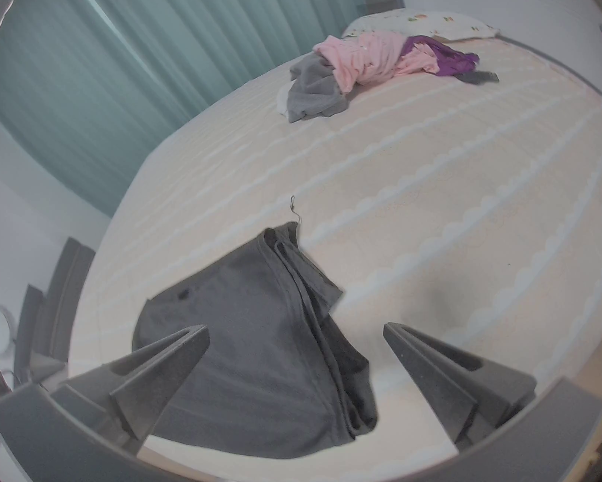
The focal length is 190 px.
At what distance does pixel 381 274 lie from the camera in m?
0.166

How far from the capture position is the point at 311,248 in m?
0.207

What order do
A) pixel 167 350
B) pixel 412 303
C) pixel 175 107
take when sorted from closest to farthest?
pixel 167 350 < pixel 412 303 < pixel 175 107

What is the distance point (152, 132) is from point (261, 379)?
6.253 ft

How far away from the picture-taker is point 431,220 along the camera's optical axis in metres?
0.168

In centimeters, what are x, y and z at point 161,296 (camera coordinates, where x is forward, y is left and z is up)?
(25.4, 22.0, -8.9)

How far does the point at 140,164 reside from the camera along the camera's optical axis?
1.390m

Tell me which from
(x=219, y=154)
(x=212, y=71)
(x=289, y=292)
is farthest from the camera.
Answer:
(x=212, y=71)

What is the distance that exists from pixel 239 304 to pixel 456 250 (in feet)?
0.715

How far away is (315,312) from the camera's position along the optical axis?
6.53 inches

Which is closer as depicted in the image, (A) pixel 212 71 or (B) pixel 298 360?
(B) pixel 298 360

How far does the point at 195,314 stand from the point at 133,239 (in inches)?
16.47

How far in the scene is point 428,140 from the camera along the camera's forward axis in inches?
8.36

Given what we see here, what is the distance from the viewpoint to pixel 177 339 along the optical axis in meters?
0.069

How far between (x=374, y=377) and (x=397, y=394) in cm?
2.3

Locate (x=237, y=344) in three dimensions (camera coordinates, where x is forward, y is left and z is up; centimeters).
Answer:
(16.8, 6.0, -10.1)

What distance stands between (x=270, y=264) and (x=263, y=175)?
6.83 inches

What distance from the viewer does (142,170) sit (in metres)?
0.901

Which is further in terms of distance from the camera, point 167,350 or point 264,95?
point 264,95

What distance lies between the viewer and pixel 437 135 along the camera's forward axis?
210mm

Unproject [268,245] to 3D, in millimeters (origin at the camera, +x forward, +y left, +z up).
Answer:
(211, 35, -5)

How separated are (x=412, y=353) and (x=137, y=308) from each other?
0.424 m

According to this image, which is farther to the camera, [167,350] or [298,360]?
[298,360]
